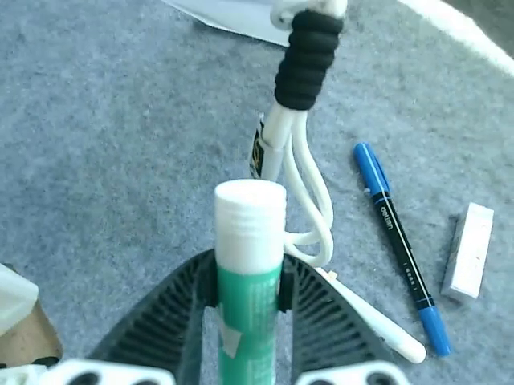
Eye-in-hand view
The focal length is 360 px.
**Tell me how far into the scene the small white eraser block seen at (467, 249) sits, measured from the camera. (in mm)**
~213 mm

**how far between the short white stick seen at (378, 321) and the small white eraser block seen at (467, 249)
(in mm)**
~69 mm

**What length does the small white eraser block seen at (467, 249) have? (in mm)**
~61 mm

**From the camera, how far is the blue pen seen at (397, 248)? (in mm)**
~222 mm

